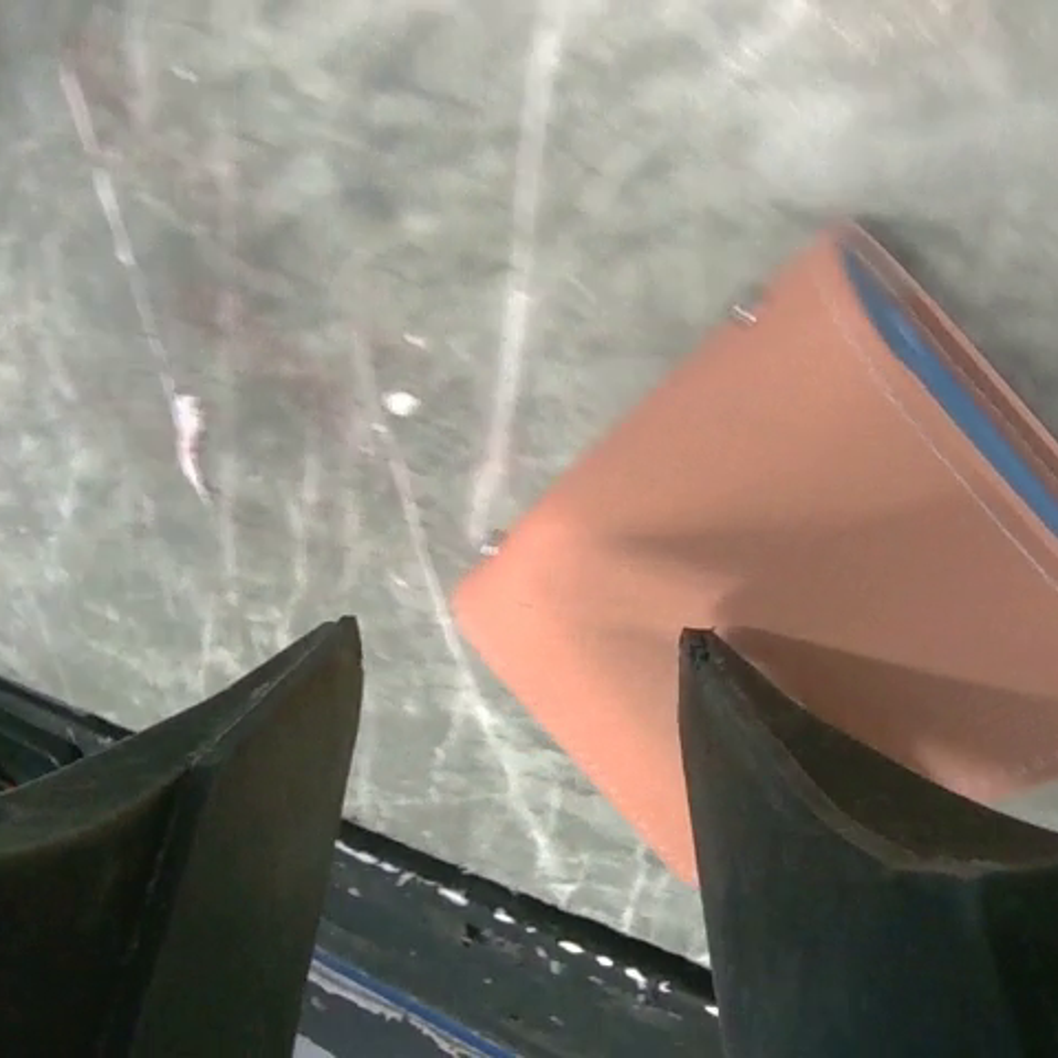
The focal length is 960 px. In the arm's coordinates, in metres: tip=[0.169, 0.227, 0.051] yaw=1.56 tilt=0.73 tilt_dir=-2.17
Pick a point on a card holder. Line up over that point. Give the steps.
Card holder: at (834, 508)
Spot straight below the gripper: (578, 596)
Offset right in the image ≈ 0.041 m
Offset up in the image ≈ 0.030 m
Image right, in the arm's axes = (cos(yaw), sin(yaw)) = (cos(1.56), sin(1.56)) = (0.011, 1.000)
Image up, in the arm's axes = (-sin(yaw), cos(yaw)) = (-1.000, 0.011)
Move = offset right × image right + offset up × image up = 0.041 × (0.011, 1.000) + 0.030 × (-1.000, 0.011) = (-0.030, 0.041) m
New position = tip + move = (0.169, 0.227) + (-0.030, 0.041) = (0.139, 0.268) m
Distance to move = √((-0.030)² + 0.041²) = 0.051 m
Lined up before the move (within 0.02 m)? 0.051 ≥ 0.02, so no
